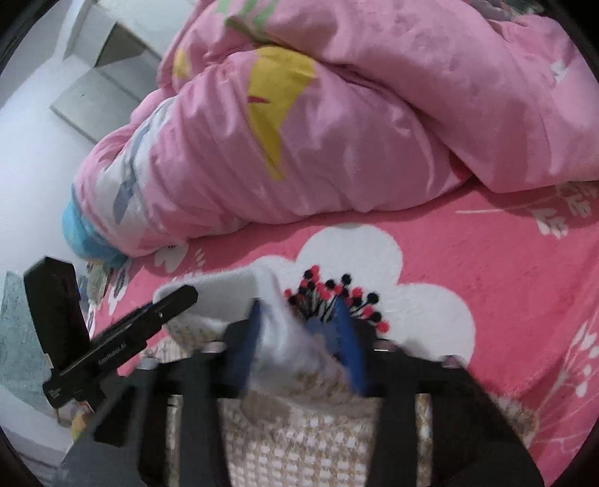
<question>Is the point at 385,180 or the point at 456,130 the nearer one?
A: the point at 385,180
B: the point at 456,130</question>
<answer>B: the point at 456,130</answer>
<question>distance between the point at 209,306 and the point at 456,130?
A: 53.2 cm
B: 36.2 cm
C: 16.8 cm
D: 24.7 cm</question>
<answer>D: 24.7 cm</answer>
<question>Estimate the distance from the camera to the point at 197,114.
A: 9.4 cm
B: 18.1 cm
C: 34.6 cm</question>
<answer>B: 18.1 cm</answer>
